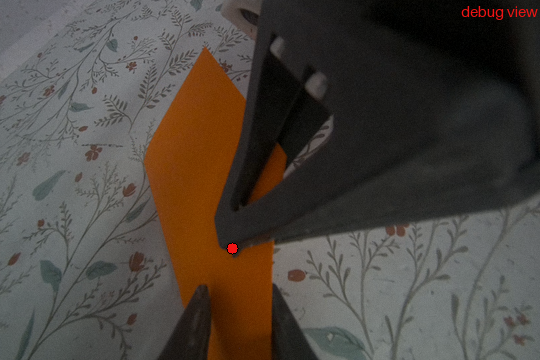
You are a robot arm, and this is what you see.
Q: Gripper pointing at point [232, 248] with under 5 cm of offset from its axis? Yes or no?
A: yes
